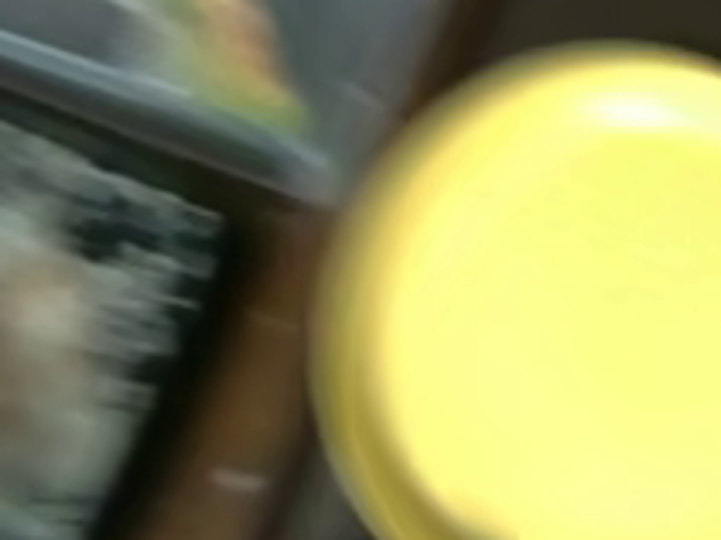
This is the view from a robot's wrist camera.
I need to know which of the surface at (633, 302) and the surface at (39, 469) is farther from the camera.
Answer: the surface at (39, 469)
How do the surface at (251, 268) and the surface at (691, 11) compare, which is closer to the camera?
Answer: the surface at (691, 11)
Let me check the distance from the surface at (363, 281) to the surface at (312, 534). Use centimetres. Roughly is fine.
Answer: 9 cm
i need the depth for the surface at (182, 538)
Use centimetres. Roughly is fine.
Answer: 41 cm
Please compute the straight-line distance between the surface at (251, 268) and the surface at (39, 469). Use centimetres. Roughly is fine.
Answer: 11 cm
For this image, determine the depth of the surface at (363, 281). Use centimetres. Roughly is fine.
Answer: 39 cm
